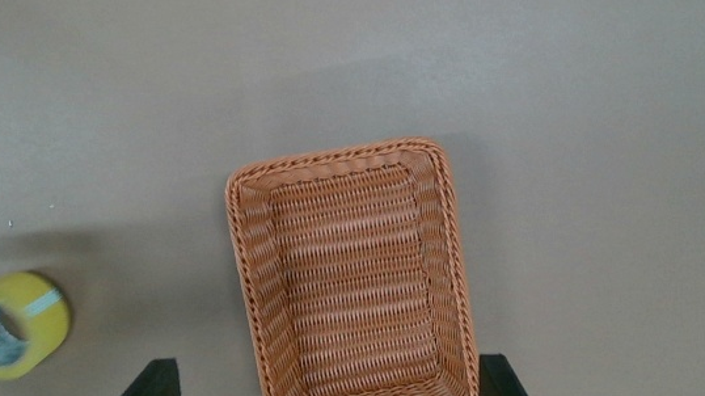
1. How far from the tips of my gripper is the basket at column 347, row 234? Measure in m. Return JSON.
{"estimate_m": 0.439}
